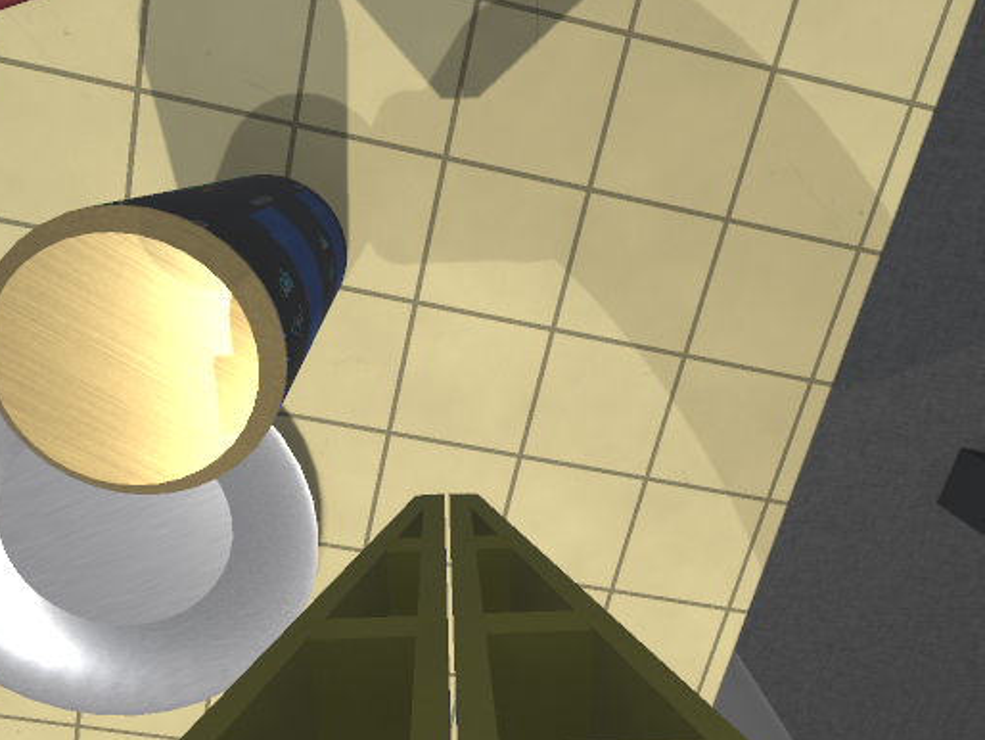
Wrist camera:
Prompt: Shift the hand to face the plate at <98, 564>: how much over and up or down?
A) right 13.2cm, then down 10.2cm B) right 13.2cm, then up 10.2cm C) left 13.2cm, then up 10.2cm D) left 13.2cm, then down 10.2cm
Response: D) left 13.2cm, then down 10.2cm

Prompt: Shift the hand to face the can: how much over and up or down?
A) right 4.8cm, then up 2.7cm B) left 4.8cm, then down 2.7cm C) left 4.8cm, then up 2.7cm D) right 4.8cm, then down 2.7cm
Response: C) left 4.8cm, then up 2.7cm

Prompt: Shift the hand to face pixel <618, 89>: how much over and up or down?
A) left 6.0cm, then up 7.2cm B) left 6.0cm, then down 7.2cm C) right 6.0cm, then down 7.2cm D) right 6.0cm, then up 7.2cm
Response: D) right 6.0cm, then up 7.2cm

